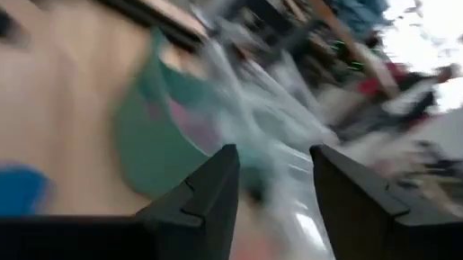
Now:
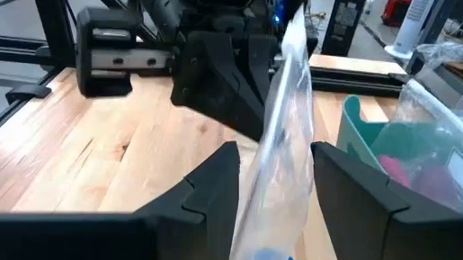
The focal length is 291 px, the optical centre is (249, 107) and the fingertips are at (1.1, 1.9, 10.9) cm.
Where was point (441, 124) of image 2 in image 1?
[225, 86]
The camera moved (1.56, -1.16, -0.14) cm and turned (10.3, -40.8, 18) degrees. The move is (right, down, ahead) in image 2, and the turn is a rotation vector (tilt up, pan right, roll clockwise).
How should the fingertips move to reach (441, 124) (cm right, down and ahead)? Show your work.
Match in image 1: (225, 86)
Lens distortion: small, but the shift is too small to rely on once the turn is undone
Estimated depth ~ 27.9 cm
Right of the camera ~ 18.7 cm
Down from the camera ~ 1.7 cm
From the fingertips = (right, down, depth) - fingertips = (18.7, 1.7, 27.9) - (1.1, 1.9, 10.9) = (17.6, -0.2, 17.0) cm
Between the fingers? no
